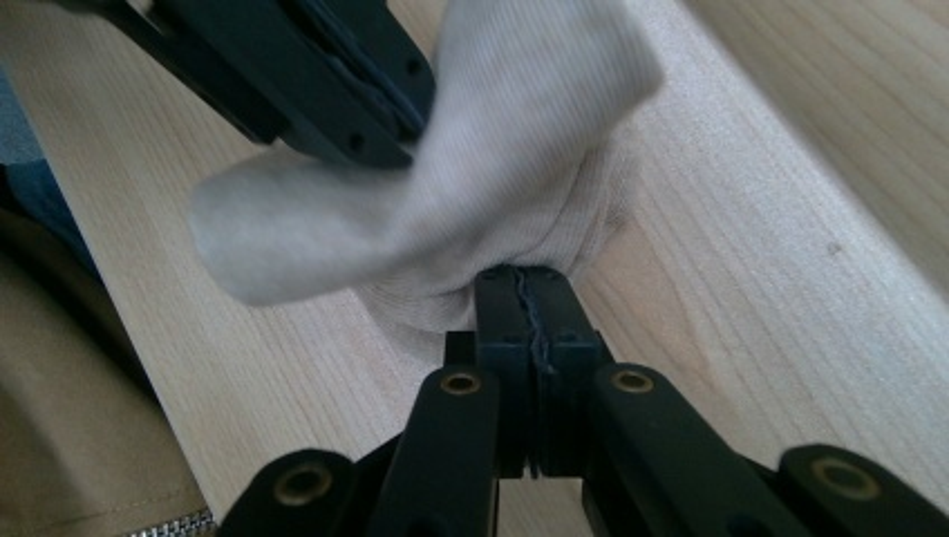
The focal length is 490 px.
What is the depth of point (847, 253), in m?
0.102
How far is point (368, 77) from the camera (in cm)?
7.5
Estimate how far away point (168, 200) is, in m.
0.137
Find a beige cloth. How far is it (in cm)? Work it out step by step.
Pixel: (509, 195)
Endpoints: (291, 299), (644, 42)
Apparent span = √((644 − 291)² + (299 − 42)²) = 437 px
Real span ≈ 6.8 cm
Depth = focal length × real span ÷ apparent span = 490 × 6.8 ÷ 437 = 7.6 cm
